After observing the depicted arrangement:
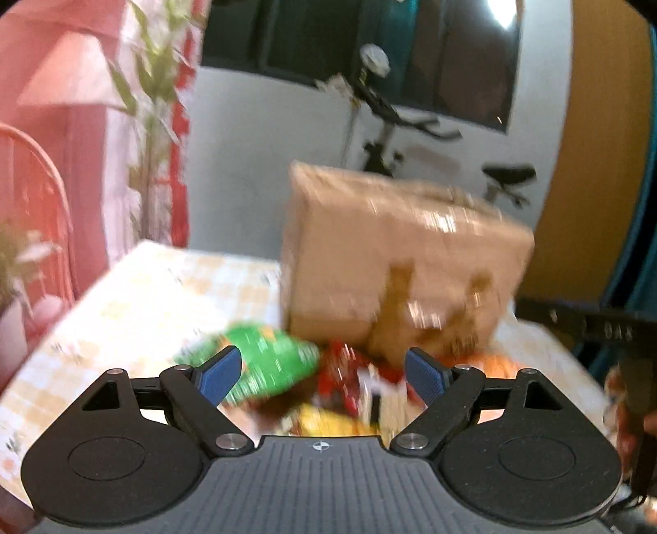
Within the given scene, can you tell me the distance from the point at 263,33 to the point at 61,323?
1491 millimetres

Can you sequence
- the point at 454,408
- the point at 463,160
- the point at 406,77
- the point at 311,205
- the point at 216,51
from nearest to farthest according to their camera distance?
the point at 454,408, the point at 311,205, the point at 216,51, the point at 463,160, the point at 406,77

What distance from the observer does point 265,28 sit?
3.640ft

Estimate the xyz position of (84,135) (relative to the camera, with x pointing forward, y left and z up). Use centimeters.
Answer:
(35.0, 38.7, 23.4)

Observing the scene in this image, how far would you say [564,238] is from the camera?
2.311ft

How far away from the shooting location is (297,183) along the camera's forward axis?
287 mm

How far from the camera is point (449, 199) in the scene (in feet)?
1.560

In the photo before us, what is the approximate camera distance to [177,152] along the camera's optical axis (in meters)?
0.714

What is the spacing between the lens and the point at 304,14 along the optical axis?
122.6cm

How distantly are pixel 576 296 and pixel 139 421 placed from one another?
1.055 meters

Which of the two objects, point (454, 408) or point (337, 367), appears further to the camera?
point (337, 367)

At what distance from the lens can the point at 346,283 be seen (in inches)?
12.01

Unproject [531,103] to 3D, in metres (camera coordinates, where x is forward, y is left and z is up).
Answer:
(1.033, -1.008, 0.839)

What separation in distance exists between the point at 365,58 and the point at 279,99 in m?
0.708

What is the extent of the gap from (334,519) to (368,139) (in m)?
1.886

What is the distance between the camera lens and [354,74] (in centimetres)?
162.3

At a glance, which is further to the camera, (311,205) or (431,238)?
(431,238)

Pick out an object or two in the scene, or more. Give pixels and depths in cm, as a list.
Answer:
- green packet (271, 362): 28.4 cm
- brown paper bag (394, 263): 30.0 cm
- checked tablecloth (136, 304): 41.3 cm
- red packet (343, 380): 30.1 cm
